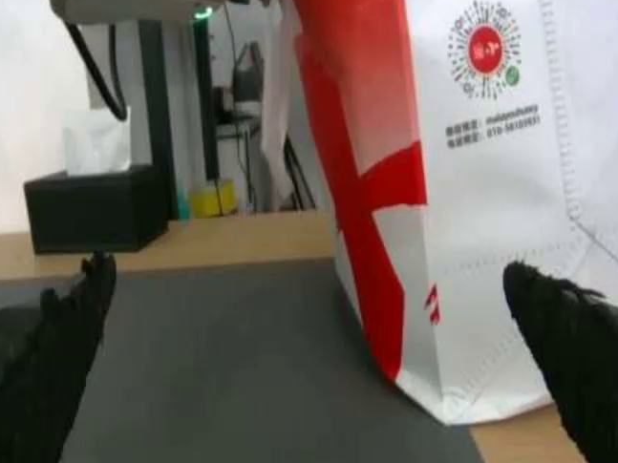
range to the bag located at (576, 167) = 32.7 centimeters
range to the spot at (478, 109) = 31.9 centimeters
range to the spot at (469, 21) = 31.6 centimeters
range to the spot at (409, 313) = 33.8 centimeters
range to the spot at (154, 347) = 47.0 centimeters
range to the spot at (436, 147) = 32.0 centimeters
